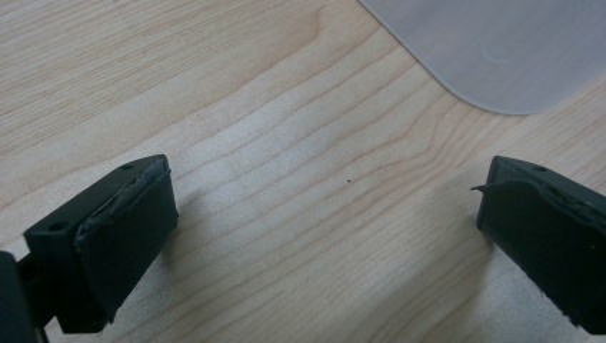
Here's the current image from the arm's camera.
| camera depth of the point at column 46, row 182 | 100 mm |
| camera depth of the point at column 532, row 285 | 89 mm |
| camera depth of the point at column 393, row 256 | 92 mm |
| camera depth of the point at column 378, row 183 | 101 mm |
| camera depth of the point at column 448, row 66 | 118 mm |
